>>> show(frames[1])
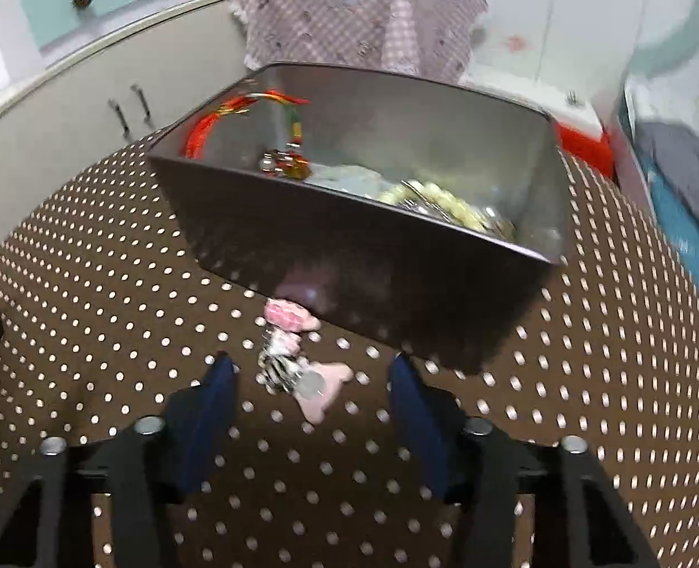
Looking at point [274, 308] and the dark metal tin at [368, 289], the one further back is point [274, 308].
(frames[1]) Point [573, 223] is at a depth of 17 cm.
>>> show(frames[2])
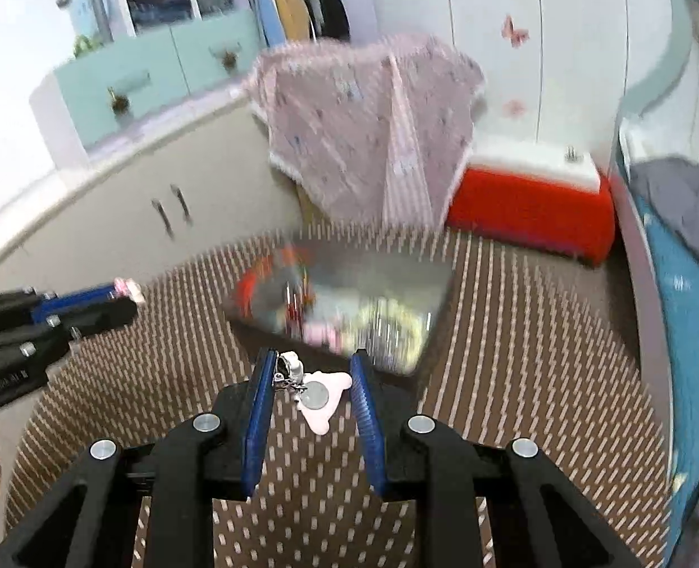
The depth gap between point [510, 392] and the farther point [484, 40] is 89 cm.
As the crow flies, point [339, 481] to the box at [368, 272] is 16 cm.
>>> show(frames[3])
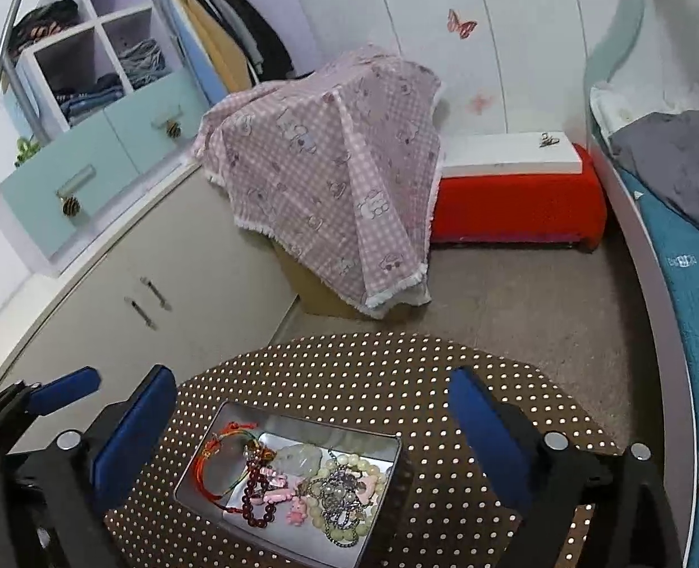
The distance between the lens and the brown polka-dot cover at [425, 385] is 28 cm.
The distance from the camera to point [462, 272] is 132 cm.
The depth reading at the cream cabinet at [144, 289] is 77 cm.
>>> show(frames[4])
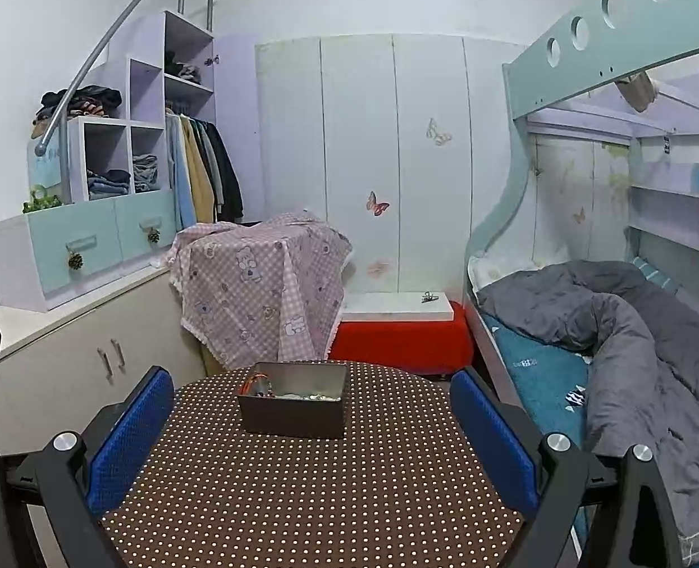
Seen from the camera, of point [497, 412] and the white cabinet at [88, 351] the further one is the white cabinet at [88, 351].
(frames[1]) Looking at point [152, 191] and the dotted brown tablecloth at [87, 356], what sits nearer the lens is the dotted brown tablecloth at [87, 356].
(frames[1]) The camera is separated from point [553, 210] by 9 cm.
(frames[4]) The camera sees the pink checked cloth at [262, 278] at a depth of 120 cm.
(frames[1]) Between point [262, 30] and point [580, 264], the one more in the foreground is point [580, 264].
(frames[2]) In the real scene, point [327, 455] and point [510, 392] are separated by 13 cm, point to point.
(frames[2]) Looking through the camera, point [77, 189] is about 56 cm away.
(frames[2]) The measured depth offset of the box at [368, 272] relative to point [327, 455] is 7 cm.
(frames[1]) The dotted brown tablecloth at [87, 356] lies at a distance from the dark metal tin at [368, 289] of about 13 cm.
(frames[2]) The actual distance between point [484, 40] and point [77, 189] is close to 152 cm.
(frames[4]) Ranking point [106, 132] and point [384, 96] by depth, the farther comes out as point [384, 96].
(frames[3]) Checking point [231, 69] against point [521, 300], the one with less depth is point [231, 69].
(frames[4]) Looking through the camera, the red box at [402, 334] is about 163 cm away.
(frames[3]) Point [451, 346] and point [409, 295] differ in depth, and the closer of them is point [451, 346].
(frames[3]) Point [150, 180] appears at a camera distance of 85 cm.
